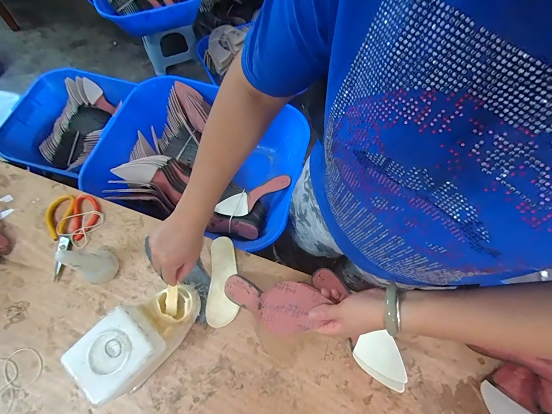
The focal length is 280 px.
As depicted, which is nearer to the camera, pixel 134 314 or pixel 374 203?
pixel 374 203

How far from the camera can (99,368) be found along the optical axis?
1.405 ft

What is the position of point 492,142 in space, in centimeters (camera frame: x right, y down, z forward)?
(14.1, -4.2, 17.9)

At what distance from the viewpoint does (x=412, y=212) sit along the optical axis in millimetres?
249

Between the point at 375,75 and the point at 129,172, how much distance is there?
30.90 inches

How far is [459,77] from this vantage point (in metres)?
0.171

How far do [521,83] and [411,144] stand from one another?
2.56 inches

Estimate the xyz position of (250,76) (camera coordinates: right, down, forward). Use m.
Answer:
(-0.031, -0.161, 0.341)

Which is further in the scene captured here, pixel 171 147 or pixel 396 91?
pixel 171 147

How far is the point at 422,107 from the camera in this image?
0.186 metres

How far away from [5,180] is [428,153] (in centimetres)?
88.7

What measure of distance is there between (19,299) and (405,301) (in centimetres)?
73.5

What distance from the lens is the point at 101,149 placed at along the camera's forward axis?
2.760 feet

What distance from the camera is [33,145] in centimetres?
124.6

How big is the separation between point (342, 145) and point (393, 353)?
0.418 meters

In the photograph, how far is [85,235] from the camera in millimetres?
620

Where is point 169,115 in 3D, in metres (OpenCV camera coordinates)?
(-0.384, -0.329, 0.991)

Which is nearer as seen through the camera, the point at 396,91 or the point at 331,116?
the point at 396,91

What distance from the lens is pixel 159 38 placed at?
1.546 metres

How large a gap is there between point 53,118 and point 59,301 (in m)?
1.142

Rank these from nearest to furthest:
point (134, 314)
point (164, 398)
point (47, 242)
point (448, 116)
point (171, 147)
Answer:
point (448, 116) → point (134, 314) → point (164, 398) → point (47, 242) → point (171, 147)

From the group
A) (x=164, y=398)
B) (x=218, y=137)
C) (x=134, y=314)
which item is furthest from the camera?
(x=164, y=398)

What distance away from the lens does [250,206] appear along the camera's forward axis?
879 mm
